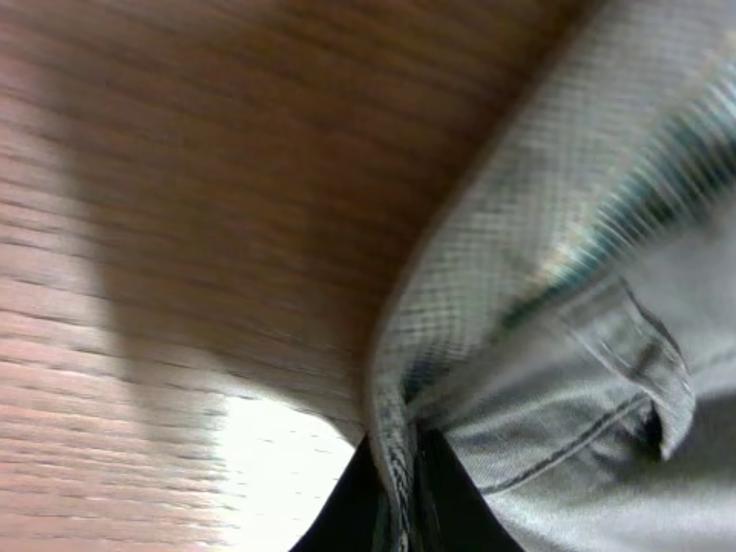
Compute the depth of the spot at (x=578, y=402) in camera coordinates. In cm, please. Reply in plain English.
Along the camera's viewing axis, the spot at (x=578, y=402) is 10 cm out.
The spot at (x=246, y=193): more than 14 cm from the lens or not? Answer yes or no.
No
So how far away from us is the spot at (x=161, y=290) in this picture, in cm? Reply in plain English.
The spot at (x=161, y=290) appears at a camera distance of 8 cm.
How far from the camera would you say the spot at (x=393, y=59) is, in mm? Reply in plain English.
The spot at (x=393, y=59) appears at a camera distance of 68 mm.
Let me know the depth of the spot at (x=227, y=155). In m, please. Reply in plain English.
The spot at (x=227, y=155) appears at a camera distance of 0.07 m.
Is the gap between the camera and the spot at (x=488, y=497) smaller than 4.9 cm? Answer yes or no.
No
